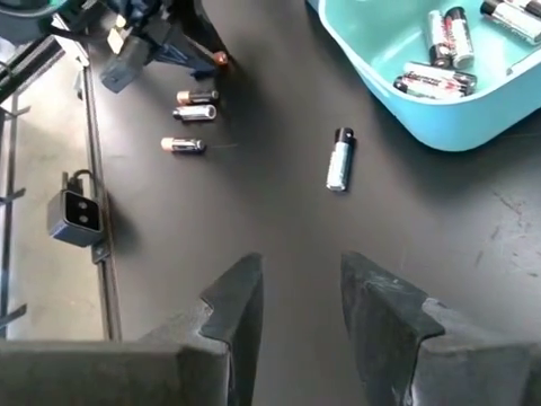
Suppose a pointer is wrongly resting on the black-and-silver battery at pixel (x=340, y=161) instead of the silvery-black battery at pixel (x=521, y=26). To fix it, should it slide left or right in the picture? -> Right
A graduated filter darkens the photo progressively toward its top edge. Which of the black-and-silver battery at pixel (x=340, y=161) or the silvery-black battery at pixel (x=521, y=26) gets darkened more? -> The silvery-black battery
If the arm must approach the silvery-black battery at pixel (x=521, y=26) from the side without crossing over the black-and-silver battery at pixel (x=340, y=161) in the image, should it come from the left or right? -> Right
